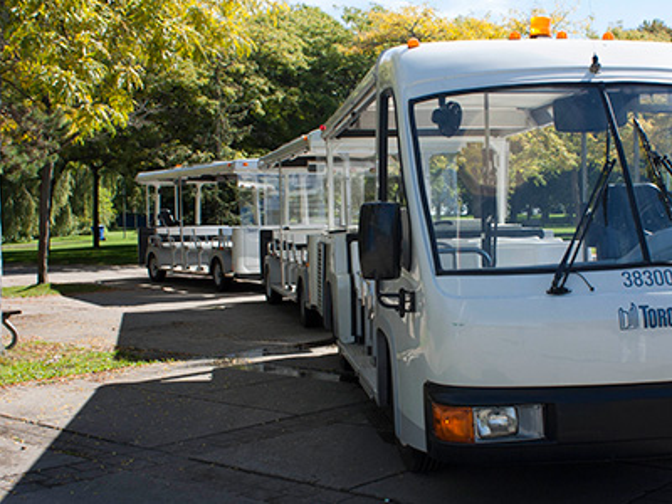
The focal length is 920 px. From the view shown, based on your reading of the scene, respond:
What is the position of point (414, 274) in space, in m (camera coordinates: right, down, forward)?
(0.40, 0.12, 4.77)

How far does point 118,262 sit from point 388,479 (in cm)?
2649

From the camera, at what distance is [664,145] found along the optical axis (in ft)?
15.6

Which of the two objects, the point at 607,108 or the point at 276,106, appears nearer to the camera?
the point at 607,108

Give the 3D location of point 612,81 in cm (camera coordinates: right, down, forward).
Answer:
(146, -90, 479)

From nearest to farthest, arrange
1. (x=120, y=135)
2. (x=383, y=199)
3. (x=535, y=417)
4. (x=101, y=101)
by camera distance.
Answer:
1. (x=535, y=417)
2. (x=383, y=199)
3. (x=101, y=101)
4. (x=120, y=135)

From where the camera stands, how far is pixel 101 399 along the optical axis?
8.13 metres

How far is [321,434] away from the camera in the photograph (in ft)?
21.5

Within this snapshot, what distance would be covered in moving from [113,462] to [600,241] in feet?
11.3

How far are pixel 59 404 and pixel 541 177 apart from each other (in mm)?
4794

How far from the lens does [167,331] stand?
12.7 meters

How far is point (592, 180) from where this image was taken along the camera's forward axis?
472cm

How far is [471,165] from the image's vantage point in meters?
5.05

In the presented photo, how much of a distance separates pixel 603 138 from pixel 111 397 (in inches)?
203

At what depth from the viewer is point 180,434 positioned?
6.78 meters

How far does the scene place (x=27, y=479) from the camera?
5723 millimetres

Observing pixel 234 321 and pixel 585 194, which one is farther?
pixel 234 321

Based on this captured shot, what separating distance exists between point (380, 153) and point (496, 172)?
2.87 feet

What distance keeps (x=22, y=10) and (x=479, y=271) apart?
6217 mm

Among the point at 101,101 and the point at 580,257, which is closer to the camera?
the point at 580,257

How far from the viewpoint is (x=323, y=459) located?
5.91 meters

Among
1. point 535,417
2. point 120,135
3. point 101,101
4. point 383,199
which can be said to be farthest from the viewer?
point 120,135

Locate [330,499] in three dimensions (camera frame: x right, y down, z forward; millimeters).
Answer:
(-31, 1358, 5075)
